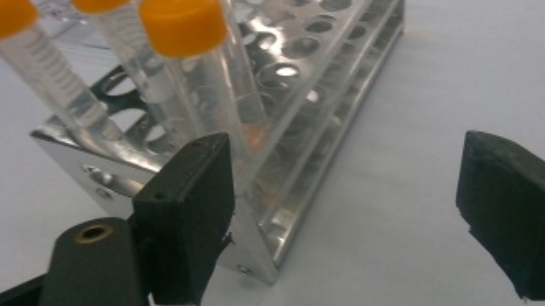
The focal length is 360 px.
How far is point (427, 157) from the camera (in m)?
0.216
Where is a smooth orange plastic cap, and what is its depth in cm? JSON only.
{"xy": [181, 9], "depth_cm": 9.2}
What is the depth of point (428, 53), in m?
0.287
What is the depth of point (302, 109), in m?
0.187
